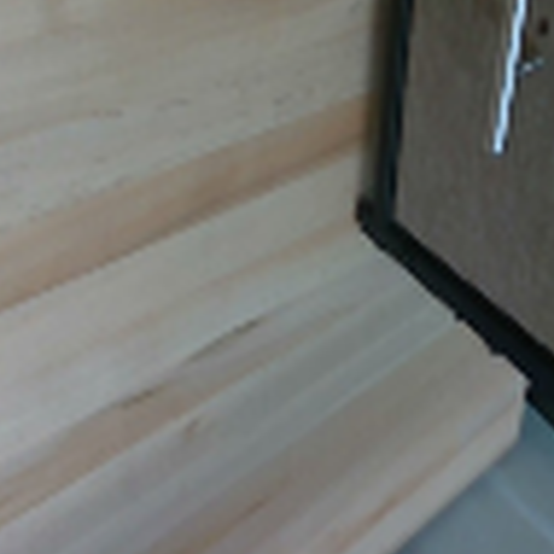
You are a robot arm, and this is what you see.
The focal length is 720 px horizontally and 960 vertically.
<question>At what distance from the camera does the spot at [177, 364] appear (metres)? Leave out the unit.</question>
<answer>0.499</answer>
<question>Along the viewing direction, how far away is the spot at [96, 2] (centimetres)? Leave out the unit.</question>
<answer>38.8</answer>
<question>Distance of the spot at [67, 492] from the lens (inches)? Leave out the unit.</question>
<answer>18.6</answer>
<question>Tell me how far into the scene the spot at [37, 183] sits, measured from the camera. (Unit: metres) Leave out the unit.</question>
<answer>0.399</answer>
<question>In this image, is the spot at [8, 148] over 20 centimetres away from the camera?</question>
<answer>yes</answer>
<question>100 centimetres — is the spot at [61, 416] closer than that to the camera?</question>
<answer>yes</answer>
